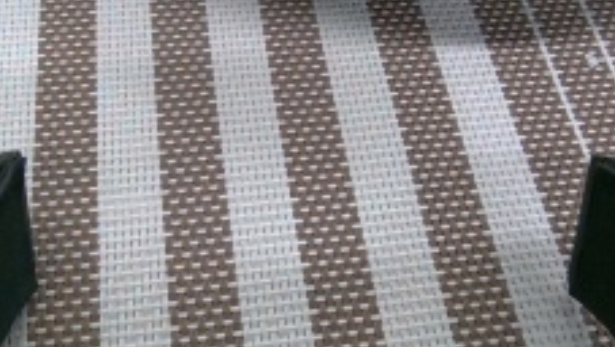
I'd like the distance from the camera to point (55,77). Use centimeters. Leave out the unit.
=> 10.9
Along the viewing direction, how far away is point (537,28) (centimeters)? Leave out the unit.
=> 12.7
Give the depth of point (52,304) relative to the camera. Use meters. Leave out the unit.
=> 0.093
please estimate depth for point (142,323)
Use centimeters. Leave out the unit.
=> 9.3
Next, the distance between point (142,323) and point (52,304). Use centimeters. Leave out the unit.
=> 1.5
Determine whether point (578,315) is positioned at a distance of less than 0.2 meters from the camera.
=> Yes.
